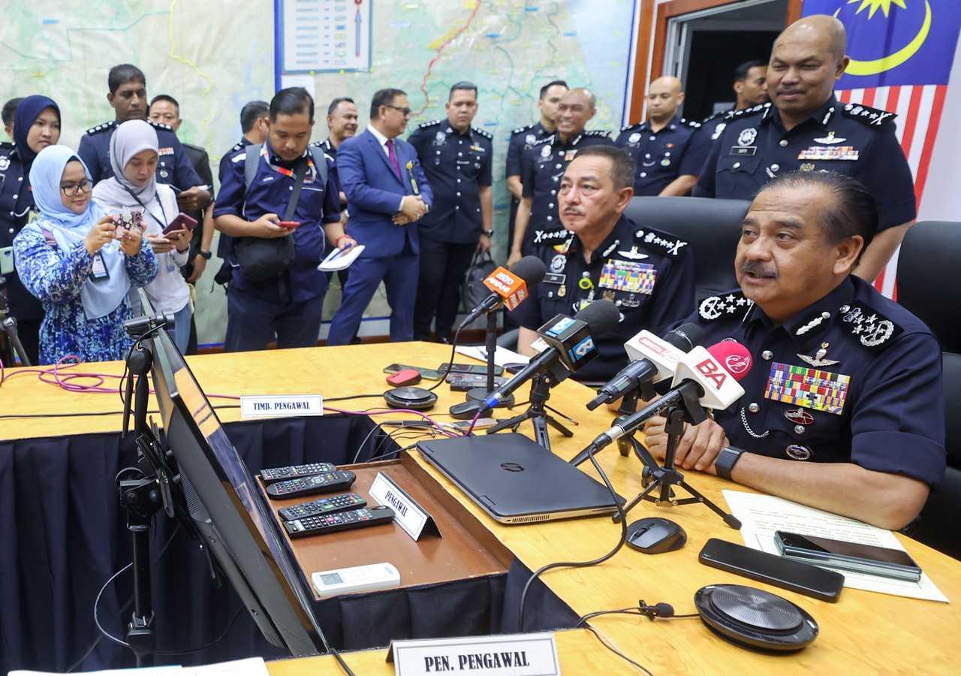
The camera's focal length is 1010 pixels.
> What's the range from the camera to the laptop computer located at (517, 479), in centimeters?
125.8 cm
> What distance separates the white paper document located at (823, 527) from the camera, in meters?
1.190 m
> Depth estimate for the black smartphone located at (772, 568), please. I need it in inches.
42.2 in
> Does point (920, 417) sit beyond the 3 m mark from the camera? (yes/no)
No
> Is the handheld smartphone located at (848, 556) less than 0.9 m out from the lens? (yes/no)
No
